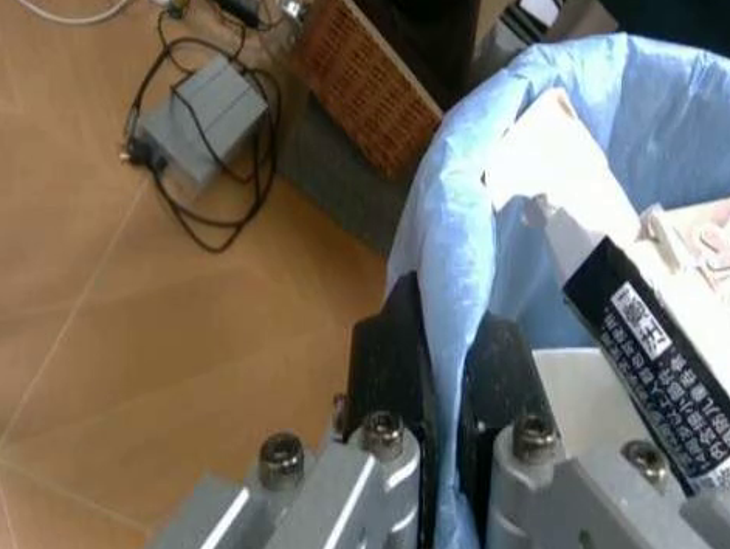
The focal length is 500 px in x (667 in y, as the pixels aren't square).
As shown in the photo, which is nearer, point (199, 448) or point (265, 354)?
point (199, 448)

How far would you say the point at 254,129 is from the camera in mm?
1055

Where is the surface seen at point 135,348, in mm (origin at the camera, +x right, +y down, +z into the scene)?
(-349, 85, 773)

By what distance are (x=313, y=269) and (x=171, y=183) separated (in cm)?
28.7

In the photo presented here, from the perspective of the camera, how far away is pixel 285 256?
0.996m

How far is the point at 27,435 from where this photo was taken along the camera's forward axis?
657 mm

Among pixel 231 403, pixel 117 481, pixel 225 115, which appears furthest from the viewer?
pixel 225 115

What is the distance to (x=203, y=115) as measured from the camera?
965 mm

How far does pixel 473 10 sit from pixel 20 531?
112.1 cm

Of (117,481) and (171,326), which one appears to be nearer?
(117,481)

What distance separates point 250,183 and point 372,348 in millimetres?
956

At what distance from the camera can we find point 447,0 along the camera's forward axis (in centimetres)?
121.4

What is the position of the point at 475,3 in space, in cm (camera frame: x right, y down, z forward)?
(26.1, -47.9, 119.5)

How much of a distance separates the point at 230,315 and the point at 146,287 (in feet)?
0.448

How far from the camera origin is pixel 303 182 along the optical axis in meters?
1.075

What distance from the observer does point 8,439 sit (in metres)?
0.644

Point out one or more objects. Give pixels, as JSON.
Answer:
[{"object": "trash bin", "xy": [577, 117]}]

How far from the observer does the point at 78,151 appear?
2.812 ft
